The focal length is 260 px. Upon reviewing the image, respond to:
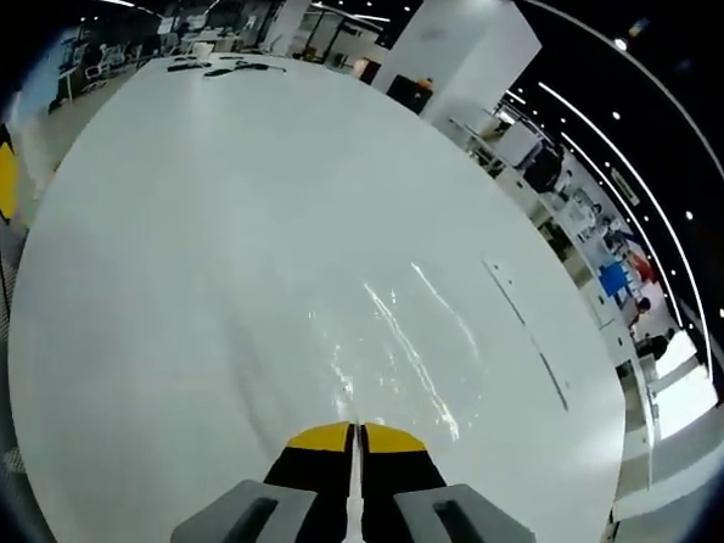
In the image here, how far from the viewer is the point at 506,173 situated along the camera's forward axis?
8.278ft

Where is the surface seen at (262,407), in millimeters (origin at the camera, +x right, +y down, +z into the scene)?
(-62, 82, 133)

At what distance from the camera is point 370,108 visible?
72.7 cm

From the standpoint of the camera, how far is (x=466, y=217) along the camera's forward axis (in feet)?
1.504

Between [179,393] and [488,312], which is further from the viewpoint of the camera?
[488,312]

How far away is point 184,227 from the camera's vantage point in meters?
0.184

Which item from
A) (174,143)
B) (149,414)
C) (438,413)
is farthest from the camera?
(174,143)

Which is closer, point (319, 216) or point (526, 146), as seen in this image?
point (319, 216)

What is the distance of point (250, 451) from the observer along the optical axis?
0.370 ft

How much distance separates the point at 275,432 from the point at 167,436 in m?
0.070

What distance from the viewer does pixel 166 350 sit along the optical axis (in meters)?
0.124

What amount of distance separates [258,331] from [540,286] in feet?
1.848

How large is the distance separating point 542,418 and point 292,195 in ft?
1.370

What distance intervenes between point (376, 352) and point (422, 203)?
281 millimetres

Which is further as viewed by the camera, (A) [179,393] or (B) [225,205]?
(B) [225,205]

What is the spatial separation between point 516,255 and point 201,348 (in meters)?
0.577

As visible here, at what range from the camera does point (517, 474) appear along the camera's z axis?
0.170 metres

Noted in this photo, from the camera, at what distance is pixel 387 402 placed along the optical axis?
172 mm

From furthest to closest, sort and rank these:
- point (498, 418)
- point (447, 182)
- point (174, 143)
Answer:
point (447, 182), point (174, 143), point (498, 418)

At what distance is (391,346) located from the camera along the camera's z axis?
205 mm

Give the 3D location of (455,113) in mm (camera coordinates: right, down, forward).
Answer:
(1071, -1841, 2410)

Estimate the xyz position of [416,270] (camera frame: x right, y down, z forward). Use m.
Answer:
(0.061, -0.001, 0.281)

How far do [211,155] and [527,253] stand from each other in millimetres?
673
